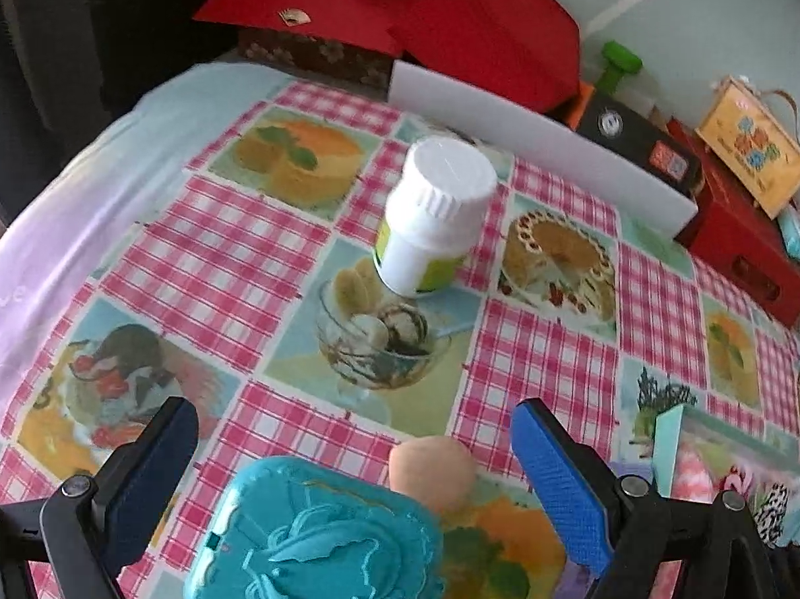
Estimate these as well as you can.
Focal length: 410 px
From this view, does the white bottle appear narrower than 0.03 m? Format: JSON
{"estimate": false}
quick one: in the image, would the white bottle go down or up to get to the beige egg-shaped squishy toy? Format: JSON
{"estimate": "down"}
